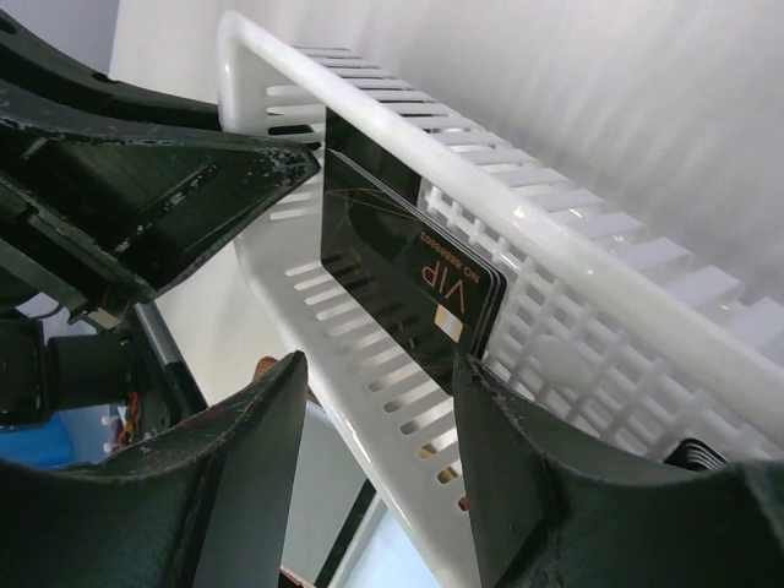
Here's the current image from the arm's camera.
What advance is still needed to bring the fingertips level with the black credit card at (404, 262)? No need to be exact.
0.03 m
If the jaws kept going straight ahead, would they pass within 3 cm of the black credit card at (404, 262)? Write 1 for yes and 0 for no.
1
